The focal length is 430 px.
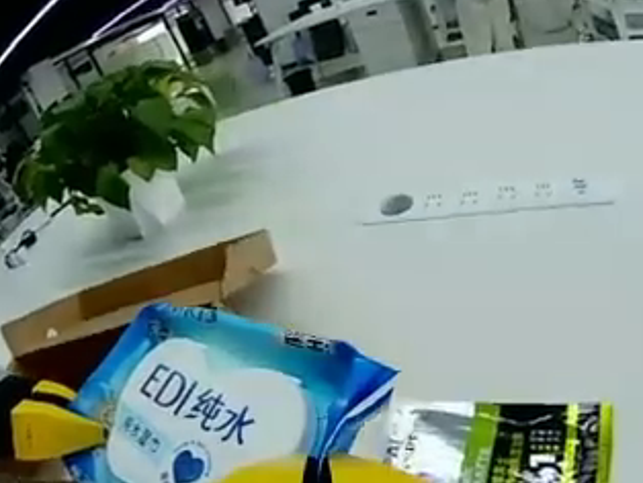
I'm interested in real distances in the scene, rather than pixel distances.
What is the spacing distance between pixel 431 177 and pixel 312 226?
0.161 meters

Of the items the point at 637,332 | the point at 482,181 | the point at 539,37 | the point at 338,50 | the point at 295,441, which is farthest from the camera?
the point at 338,50

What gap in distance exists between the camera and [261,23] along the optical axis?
4944mm

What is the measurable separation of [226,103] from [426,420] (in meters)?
4.901

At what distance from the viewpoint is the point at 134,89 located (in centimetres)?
60.9

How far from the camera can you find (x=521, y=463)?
0.215m

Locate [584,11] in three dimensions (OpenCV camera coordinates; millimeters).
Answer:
(1606, -1442, 2018)

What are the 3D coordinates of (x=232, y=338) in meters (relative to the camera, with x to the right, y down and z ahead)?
(-0.036, 0.040, 0.171)

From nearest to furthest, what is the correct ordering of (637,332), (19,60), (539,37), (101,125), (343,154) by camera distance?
(637,332) < (101,125) < (343,154) < (539,37) < (19,60)

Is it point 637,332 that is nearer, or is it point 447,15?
point 637,332

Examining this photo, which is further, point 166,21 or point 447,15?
point 166,21

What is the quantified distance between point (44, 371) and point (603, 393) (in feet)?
1.746

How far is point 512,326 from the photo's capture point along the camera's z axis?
306 mm

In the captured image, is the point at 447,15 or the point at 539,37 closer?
the point at 539,37

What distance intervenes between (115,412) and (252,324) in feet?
0.271

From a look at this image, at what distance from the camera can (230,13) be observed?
508.8cm

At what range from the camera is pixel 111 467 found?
154 mm

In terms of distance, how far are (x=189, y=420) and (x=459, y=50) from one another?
3094 millimetres

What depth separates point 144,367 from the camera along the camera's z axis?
0.185m

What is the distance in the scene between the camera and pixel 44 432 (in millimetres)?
152

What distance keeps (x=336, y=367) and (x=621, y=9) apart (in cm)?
246.9

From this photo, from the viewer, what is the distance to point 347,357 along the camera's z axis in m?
0.136

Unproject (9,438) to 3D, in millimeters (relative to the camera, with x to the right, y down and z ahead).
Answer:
(-144, 89, 145)
